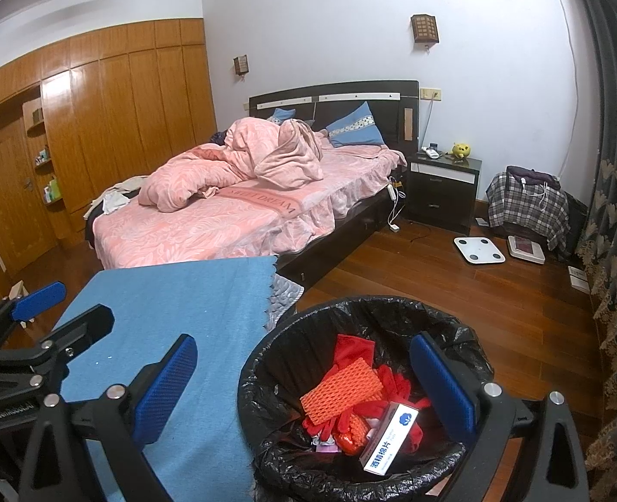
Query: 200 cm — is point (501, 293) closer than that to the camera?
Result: yep
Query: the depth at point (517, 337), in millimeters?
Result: That's 865 mm.
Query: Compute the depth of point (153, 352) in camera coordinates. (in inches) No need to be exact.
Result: 16 in from the camera.
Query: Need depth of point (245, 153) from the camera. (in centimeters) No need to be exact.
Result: I'd estimate 137 cm.
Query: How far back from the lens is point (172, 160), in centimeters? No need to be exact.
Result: Looks like 147 cm.
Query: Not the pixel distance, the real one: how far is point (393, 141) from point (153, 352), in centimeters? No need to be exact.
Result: Close to 211 cm.
